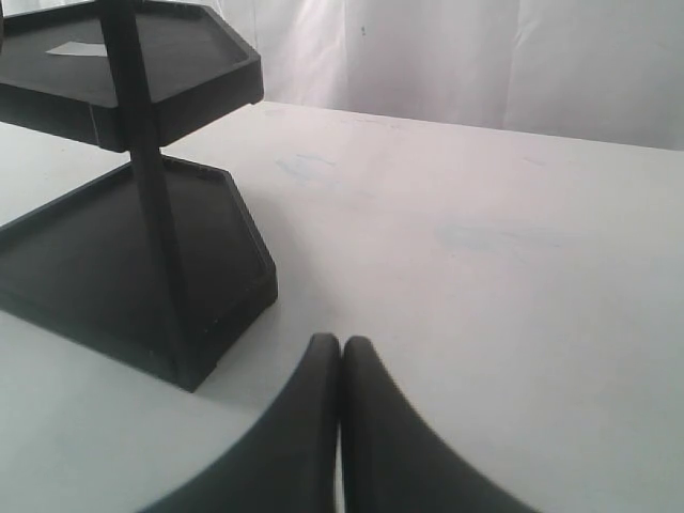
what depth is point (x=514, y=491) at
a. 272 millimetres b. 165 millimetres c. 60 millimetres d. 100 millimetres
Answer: a
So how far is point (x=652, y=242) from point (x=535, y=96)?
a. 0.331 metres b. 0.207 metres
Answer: a
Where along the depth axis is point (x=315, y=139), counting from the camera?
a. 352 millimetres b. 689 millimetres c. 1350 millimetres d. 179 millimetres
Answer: b
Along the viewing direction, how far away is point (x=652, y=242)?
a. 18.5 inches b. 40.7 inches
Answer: a
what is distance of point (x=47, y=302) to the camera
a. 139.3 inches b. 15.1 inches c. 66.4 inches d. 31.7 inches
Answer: b
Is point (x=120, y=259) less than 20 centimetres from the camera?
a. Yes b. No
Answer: b
